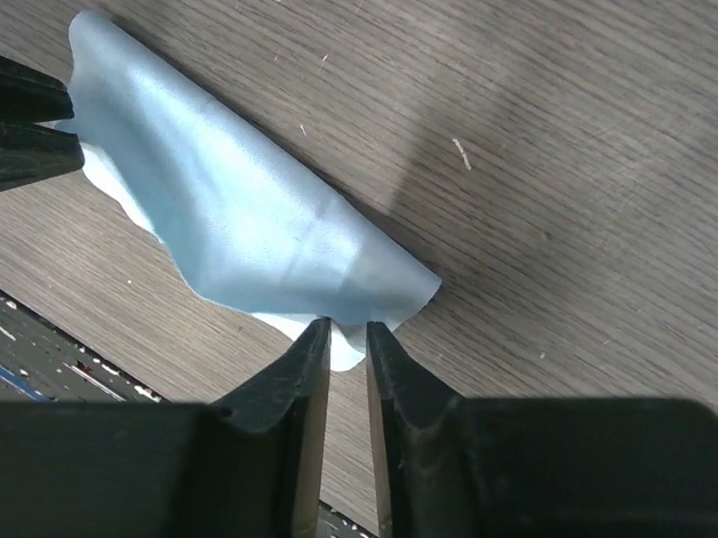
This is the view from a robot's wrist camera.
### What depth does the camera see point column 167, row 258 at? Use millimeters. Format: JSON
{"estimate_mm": 181}

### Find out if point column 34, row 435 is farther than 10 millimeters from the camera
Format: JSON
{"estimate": true}

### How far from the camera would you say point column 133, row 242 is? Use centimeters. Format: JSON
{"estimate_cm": 18.3}

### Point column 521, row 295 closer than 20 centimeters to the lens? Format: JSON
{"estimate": true}

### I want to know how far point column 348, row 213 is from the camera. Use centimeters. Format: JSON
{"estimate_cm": 13.9}

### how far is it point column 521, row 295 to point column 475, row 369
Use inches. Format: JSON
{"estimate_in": 1.3}

